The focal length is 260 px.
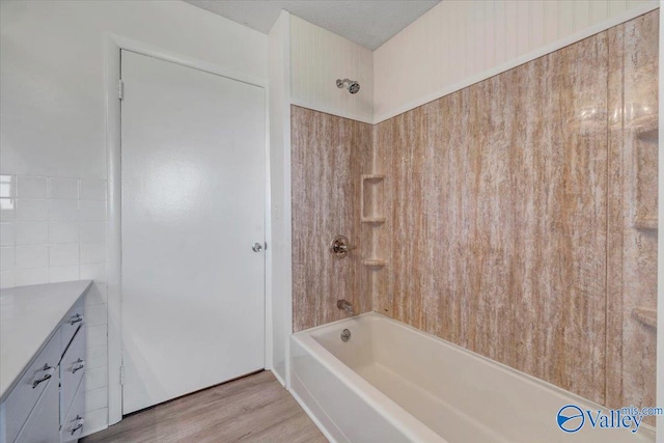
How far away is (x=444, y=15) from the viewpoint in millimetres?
1652

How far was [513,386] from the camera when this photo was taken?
4.33 feet

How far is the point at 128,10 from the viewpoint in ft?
5.07

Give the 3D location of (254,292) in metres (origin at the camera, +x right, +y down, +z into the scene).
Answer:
(-0.58, 0.52, 1.96)

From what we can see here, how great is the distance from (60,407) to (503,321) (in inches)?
79.2

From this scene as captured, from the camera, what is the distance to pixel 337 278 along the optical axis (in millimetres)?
2002

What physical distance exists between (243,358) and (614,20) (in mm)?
2671

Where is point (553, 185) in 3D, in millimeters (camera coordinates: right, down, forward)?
(1023, -168, 1220)

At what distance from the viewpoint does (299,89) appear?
183 centimetres

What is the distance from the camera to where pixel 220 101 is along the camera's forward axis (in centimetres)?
182

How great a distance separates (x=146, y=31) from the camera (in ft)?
5.24

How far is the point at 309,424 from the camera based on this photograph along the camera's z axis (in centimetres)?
153

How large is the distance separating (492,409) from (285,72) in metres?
2.33

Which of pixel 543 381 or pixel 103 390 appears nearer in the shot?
pixel 543 381

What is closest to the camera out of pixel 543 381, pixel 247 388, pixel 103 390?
pixel 543 381

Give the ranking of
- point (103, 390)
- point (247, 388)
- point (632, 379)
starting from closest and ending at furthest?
point (632, 379) → point (103, 390) → point (247, 388)

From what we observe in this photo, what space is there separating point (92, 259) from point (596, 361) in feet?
8.17

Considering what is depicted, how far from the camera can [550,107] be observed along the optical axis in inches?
48.2

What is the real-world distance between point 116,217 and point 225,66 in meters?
1.21

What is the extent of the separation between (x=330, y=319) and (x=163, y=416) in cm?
115

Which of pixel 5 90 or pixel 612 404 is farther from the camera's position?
pixel 5 90

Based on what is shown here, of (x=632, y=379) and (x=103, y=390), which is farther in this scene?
(x=103, y=390)

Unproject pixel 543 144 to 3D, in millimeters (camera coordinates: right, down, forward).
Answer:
(999, -363, 1249)
